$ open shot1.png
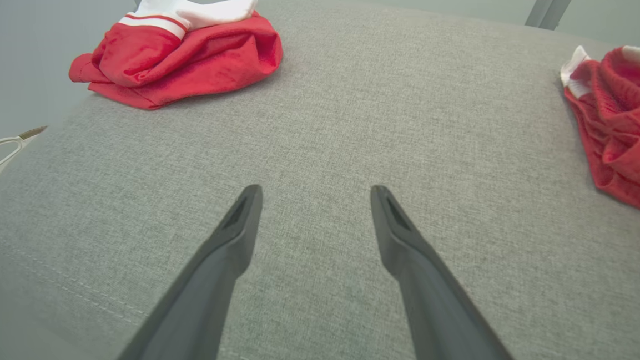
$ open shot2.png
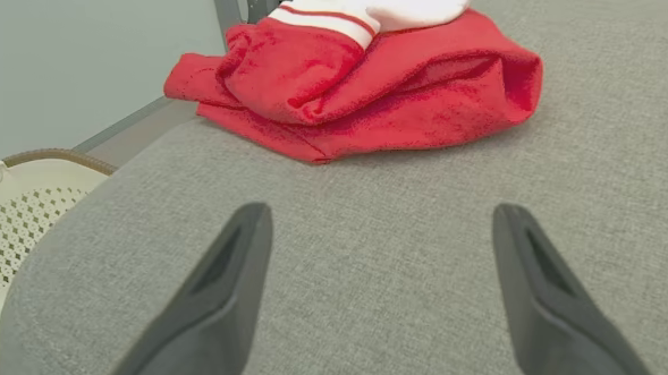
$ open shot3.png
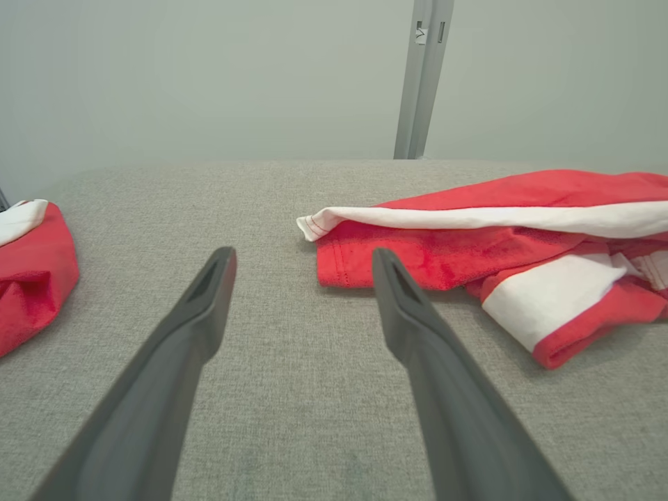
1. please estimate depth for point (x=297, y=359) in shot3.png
roughly 18.9cm
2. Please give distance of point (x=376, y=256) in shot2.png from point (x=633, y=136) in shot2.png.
roughly 13.8cm
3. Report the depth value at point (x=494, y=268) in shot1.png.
roughly 13.7cm
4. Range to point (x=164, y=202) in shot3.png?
roughly 30.1cm
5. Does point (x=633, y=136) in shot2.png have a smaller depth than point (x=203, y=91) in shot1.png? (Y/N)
N
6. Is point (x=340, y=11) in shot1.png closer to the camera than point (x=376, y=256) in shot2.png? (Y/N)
N
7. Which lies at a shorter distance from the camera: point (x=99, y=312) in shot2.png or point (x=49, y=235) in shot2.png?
point (x=99, y=312) in shot2.png
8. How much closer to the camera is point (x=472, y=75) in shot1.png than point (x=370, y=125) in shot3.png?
43.4cm
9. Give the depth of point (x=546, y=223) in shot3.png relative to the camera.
roughly 20.2cm
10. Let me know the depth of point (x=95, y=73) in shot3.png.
roughly 54.9cm
